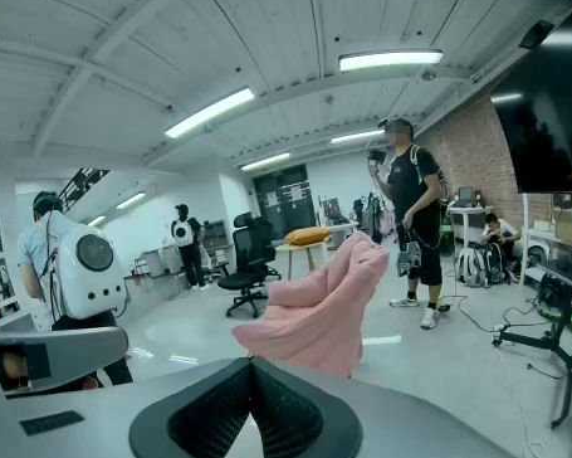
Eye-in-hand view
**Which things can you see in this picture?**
There are several people, white backpacks, a black office chair, a pink fabric-covered seat, an orange cushion, a large screen and some cables.

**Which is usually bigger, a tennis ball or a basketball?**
A basketball is usually bigger than a tennis ball.

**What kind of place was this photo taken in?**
It was taken indoors, in a large workshop-like office with a smooth, pale floor.

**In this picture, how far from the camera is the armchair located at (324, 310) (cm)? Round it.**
64 cm

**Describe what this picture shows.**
It shows a wide-angle view of a bright workspace where several people, some wearing backpacks, are standing or sitting around chairs, tables and equipment.

